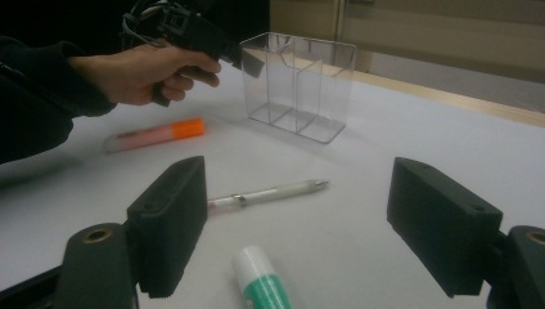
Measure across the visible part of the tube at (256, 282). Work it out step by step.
Physical size ≈ 2.7 cm
Edges: (239, 290), (276, 274)
Apparent size = √((276 − 239)² + (290 − 274)²) = 40 px
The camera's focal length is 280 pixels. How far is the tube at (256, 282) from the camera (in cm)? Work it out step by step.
Depth = focal length × physical size ÷ apparent size = 280 × 2.7 ÷ 40 = 18.9 cm
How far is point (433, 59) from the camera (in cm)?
153.3
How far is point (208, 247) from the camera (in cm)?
22.6
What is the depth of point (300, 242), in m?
0.227
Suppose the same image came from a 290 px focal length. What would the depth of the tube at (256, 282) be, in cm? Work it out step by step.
Depth = focal length × physical size ÷ apparent size = 290 × 2.7 ÷ 40 = 19.6 cm
